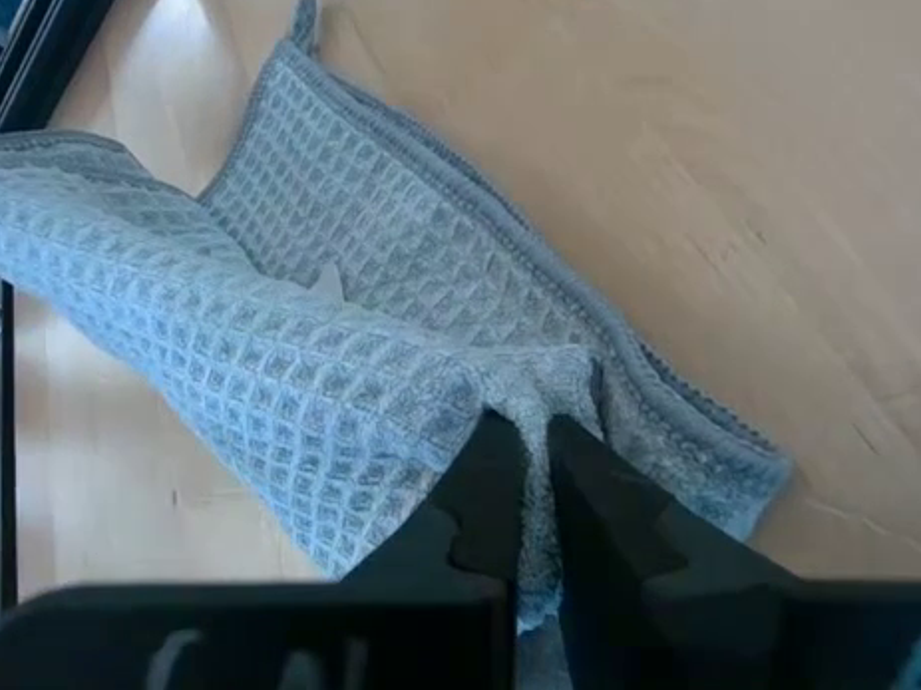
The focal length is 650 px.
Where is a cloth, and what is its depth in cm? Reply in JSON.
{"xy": [333, 384], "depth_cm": 12.6}
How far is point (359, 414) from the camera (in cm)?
12.3
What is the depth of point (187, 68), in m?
0.281
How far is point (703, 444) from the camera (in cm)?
11.3
